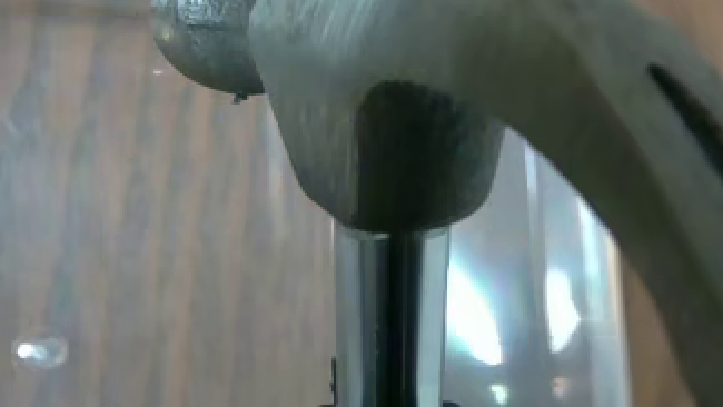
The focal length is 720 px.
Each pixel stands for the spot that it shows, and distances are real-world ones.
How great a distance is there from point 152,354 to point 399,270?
13.8 centimetres

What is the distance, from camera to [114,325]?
0.19m

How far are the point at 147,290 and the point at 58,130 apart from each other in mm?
48

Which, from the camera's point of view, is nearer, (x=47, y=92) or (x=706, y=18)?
(x=47, y=92)

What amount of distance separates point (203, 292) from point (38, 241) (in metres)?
0.04

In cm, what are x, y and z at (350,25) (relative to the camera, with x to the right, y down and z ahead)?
(-0.1, -1.5, 6.3)

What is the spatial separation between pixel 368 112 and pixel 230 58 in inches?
0.84

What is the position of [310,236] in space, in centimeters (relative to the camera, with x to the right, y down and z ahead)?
(-1.5, 1.0, 21.4)

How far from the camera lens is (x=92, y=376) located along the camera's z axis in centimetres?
18.5

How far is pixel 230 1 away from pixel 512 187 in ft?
0.60

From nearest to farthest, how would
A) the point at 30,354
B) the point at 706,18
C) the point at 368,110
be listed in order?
the point at 368,110 → the point at 30,354 → the point at 706,18

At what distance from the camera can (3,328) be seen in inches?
7.01

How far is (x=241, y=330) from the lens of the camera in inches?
7.96

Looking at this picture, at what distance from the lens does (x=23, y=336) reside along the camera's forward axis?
0.590 feet

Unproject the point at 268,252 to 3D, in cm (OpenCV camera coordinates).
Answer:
(-2.7, 1.4, 20.8)

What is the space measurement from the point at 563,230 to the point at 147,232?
0.14 m

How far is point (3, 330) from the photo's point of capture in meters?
0.18

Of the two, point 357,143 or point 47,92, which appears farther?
point 47,92

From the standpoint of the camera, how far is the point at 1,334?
0.584 ft

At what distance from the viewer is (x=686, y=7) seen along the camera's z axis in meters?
0.29

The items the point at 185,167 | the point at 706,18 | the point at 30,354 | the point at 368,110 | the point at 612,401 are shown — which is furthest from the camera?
the point at 706,18

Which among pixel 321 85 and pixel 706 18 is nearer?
pixel 321 85

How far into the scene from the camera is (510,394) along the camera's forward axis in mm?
236
